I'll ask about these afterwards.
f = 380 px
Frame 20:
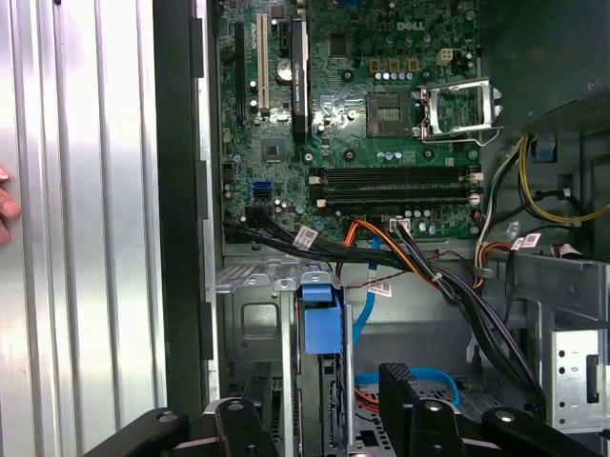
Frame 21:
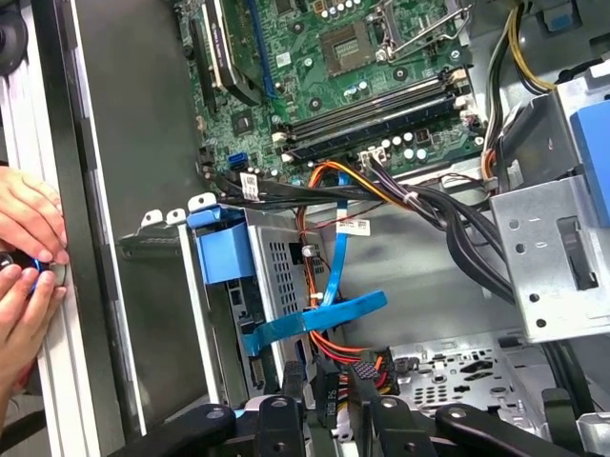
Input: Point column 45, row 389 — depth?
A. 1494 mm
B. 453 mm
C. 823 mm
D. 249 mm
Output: B.
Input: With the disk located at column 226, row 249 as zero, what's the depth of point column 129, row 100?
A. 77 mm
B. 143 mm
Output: A.
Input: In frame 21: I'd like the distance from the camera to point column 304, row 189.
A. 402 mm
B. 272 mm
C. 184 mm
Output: B.
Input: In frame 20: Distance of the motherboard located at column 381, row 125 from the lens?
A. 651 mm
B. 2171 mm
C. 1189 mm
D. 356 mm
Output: D.
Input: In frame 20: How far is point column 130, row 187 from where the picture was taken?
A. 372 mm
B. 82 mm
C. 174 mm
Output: A.
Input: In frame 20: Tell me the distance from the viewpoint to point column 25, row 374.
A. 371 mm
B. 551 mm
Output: A.
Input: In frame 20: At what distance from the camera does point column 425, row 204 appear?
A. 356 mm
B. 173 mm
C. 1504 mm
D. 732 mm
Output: A.
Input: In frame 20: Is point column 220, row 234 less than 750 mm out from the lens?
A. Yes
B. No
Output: A.
